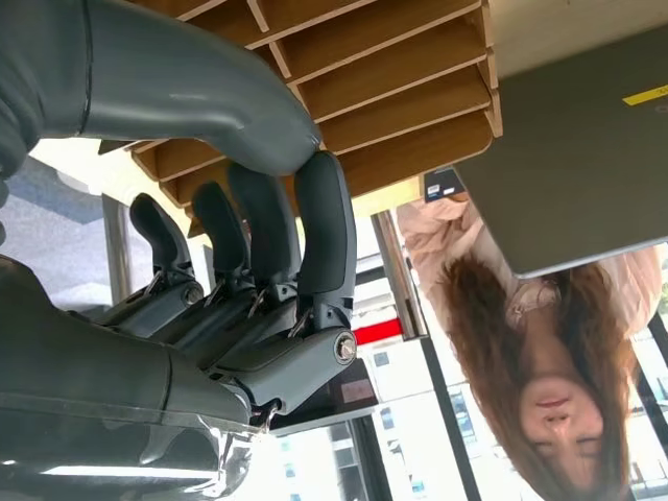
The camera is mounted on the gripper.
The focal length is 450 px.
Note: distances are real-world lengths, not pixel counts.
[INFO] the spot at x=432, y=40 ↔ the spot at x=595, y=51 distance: 28.5 centimeters.
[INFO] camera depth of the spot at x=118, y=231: 153.6 centimeters.
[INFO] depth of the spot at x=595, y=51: 44.7 centimeters.
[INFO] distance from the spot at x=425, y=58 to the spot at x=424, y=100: 2.6 centimeters.
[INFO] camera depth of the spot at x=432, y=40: 25.5 centimeters.
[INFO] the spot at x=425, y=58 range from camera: 25.3 centimeters.
